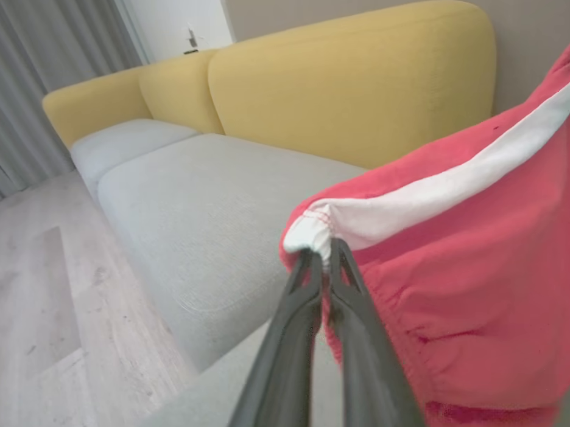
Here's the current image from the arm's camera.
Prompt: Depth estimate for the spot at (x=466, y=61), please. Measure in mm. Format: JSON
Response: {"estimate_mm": 605}

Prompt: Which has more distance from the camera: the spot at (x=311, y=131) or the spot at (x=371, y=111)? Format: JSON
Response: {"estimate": "spot at (x=311, y=131)"}

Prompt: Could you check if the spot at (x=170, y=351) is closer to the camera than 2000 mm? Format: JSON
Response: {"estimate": true}

